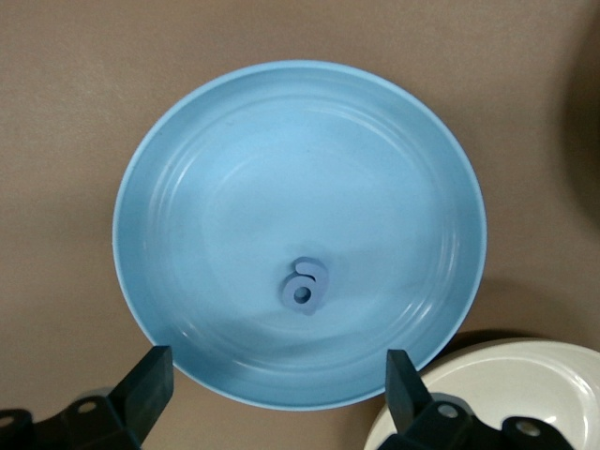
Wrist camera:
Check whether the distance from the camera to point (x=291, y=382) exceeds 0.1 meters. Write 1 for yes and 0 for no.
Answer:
1
